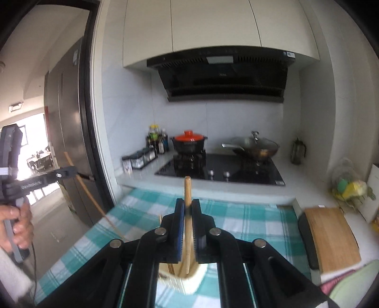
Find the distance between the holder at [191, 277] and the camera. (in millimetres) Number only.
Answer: 242
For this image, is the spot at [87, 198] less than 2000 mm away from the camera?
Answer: Yes.
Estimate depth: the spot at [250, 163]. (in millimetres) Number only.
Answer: 810
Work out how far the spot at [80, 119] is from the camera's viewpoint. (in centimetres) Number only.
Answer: 71.8
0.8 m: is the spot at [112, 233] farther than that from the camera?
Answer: No.
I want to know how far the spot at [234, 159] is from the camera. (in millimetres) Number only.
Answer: 1009
